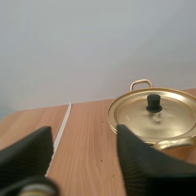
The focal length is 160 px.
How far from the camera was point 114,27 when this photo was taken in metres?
0.406

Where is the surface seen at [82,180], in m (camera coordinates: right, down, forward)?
(-0.026, 0.140, 0.267)

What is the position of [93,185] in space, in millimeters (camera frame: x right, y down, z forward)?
(-8, 141, 256)

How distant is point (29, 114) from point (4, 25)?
0.260m

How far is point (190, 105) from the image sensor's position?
28.3cm

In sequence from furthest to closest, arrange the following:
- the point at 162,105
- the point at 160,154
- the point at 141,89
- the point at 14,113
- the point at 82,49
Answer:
the point at 14,113
the point at 82,49
the point at 141,89
the point at 162,105
the point at 160,154

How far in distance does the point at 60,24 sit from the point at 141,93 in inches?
10.63

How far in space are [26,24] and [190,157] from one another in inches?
18.68

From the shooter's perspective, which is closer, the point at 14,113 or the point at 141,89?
the point at 141,89

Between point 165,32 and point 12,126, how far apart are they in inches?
19.52

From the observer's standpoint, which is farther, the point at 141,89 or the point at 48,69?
the point at 48,69

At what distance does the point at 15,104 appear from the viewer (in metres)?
0.536

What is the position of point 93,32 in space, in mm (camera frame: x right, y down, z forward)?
(-10, -173, 414)

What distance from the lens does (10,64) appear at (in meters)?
0.470

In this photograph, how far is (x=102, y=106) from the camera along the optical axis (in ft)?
1.560

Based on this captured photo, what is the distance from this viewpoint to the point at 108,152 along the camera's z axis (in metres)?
0.313

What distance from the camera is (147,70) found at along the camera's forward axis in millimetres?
458

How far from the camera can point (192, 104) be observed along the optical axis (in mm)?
278

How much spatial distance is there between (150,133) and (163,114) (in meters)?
0.047

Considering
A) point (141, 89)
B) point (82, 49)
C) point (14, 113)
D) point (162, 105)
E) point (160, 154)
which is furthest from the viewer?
point (14, 113)

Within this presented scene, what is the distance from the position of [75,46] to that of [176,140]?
348mm

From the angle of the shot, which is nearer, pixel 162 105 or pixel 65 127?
pixel 162 105

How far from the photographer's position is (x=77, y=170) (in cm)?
28.8
